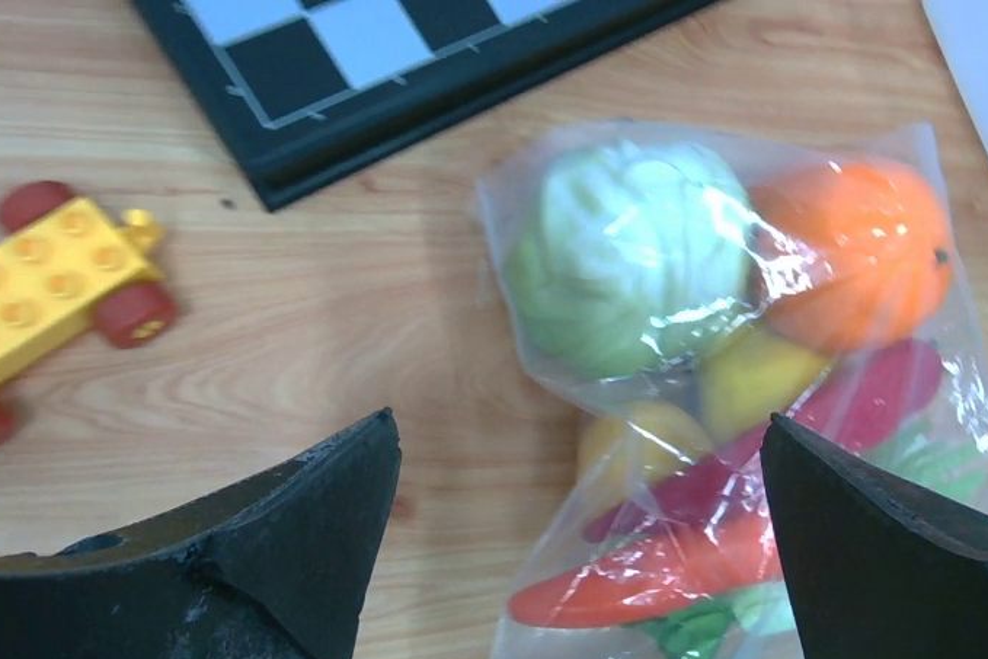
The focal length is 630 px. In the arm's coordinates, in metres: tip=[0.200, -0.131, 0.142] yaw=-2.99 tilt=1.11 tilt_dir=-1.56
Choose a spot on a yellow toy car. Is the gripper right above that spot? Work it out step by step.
Yellow toy car: at (67, 280)
Where the gripper would land: (494, 451)
Offset right in the image ≈ -0.154 m
Offset up in the image ≈ 0.053 m
Image right, in the arm's axes = (cos(yaw), sin(yaw)) = (cos(-2.99), sin(-2.99)) = (-0.989, -0.151)
Image up, in the arm's axes = (-sin(yaw), cos(yaw)) = (0.151, -0.989)
Move = offset right × image right + offset up × image up = -0.154 × (-0.989, -0.151) + 0.053 × (0.151, -0.989) = (0.160, -0.029) m
New position = tip + move = (0.200, -0.131) + (0.160, -0.029) = (0.360, -0.160) m
Distance to move = √(0.160² + (-0.029)²) = 0.163 m
Lined up (within 0.02 m)? 0.163 ≥ 0.02, so no
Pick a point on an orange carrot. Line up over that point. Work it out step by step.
Orange carrot: at (691, 563)
Where the gripper would land: (494, 451)
Offset right in the image ≈ 0.055 m
Offset up in the image ≈ -0.039 m
Image right, in the arm's axes = (cos(yaw), sin(yaw)) = (cos(-2.99), sin(-2.99)) = (-0.989, -0.151)
Image up, in the arm's axes = (-sin(yaw), cos(yaw)) = (0.151, -0.989)
Move = offset right × image right + offset up × image up = 0.055 × (-0.989, -0.151) + (-0.039) × (0.151, -0.989) = (-0.060, 0.030) m
New position = tip + move = (0.200, -0.131) + (-0.060, 0.030) = (0.140, -0.101) m
Distance to move = √((-0.060)² + 0.030²) = 0.067 m
Already lined up (within 0.02 m)? 0.067 ≥ 0.02, so no
